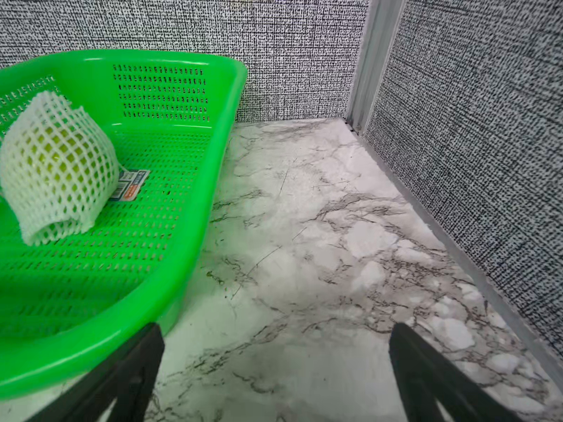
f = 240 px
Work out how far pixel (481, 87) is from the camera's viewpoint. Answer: 25.2 cm
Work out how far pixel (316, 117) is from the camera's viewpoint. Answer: 46.8 cm
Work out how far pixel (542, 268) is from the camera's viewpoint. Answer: 22.2 cm
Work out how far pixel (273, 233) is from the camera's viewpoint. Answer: 24.4 cm
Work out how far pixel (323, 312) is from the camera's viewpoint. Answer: 19.2 cm
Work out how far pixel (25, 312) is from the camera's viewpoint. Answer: 17.7 cm
